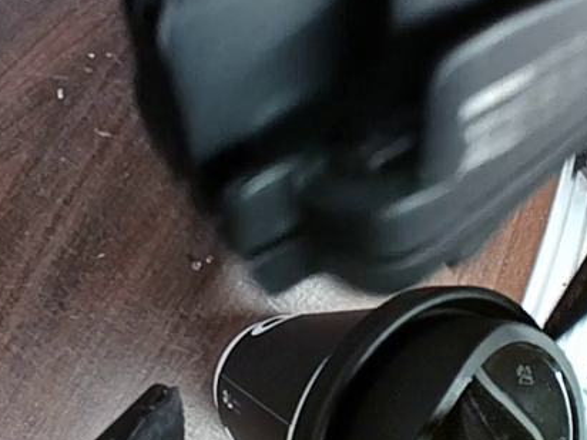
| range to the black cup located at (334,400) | 9.3 centimeters |
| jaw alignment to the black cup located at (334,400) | Right by 0.4 centimeters, up by 0.3 centimeters |
